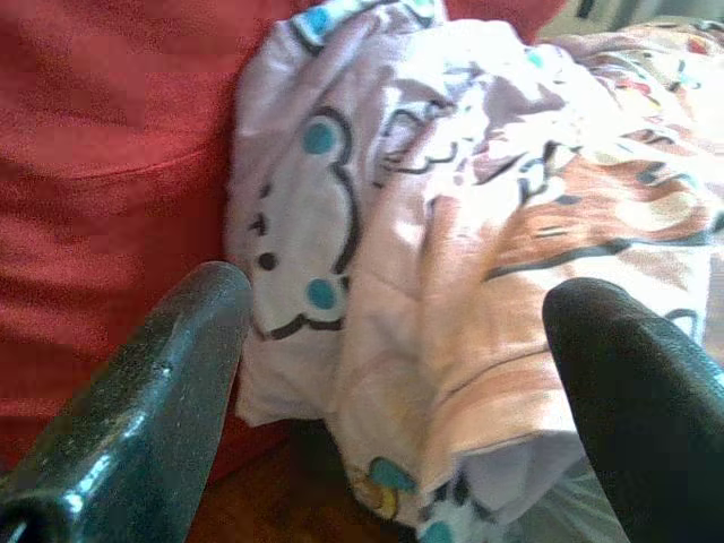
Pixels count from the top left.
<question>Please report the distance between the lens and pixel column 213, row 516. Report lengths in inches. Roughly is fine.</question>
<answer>about 23 in</answer>
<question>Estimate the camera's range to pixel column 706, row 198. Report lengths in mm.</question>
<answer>about 292 mm</answer>
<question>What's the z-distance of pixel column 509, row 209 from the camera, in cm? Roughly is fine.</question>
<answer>about 34 cm</answer>
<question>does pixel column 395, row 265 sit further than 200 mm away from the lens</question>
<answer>yep</answer>
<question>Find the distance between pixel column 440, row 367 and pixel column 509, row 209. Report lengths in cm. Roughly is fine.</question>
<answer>about 13 cm</answer>
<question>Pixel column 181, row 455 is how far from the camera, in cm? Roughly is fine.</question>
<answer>about 7 cm</answer>
